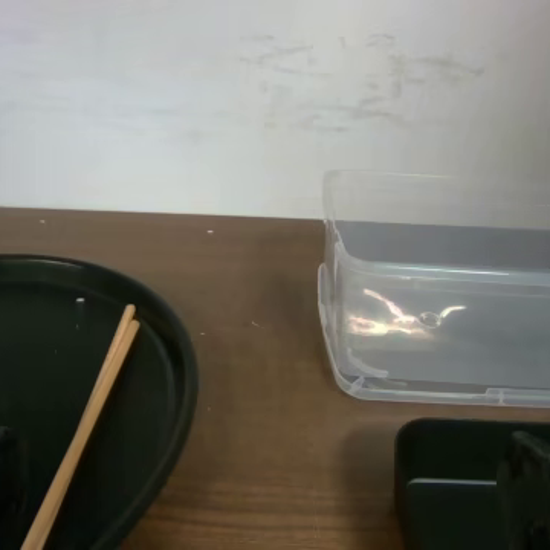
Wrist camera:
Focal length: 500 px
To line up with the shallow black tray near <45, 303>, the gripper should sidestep left.
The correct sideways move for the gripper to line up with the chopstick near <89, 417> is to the left.
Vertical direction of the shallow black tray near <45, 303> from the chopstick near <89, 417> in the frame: up
